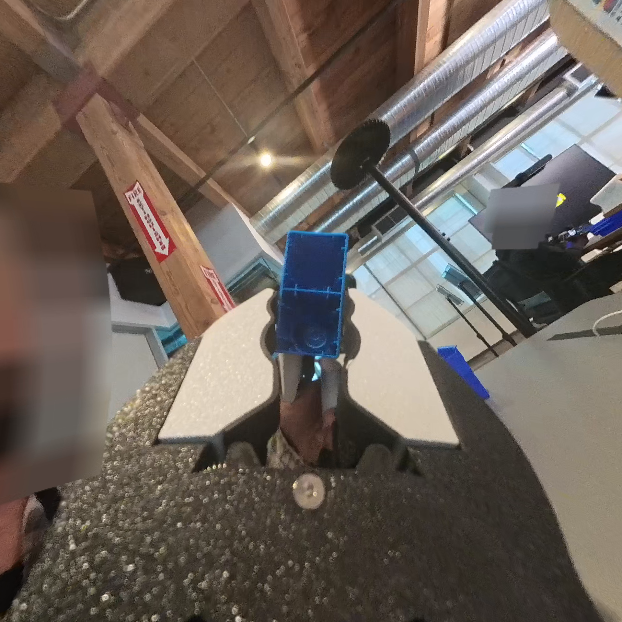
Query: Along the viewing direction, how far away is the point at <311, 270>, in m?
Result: 0.137 metres
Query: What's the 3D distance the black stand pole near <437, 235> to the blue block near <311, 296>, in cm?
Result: 137.9 centimetres
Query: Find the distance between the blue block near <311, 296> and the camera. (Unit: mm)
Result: 130 millimetres
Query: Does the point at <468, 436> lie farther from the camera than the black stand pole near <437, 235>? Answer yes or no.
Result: no
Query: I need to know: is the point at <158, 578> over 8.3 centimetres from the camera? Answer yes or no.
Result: no
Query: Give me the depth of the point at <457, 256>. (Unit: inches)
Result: 49.9 inches
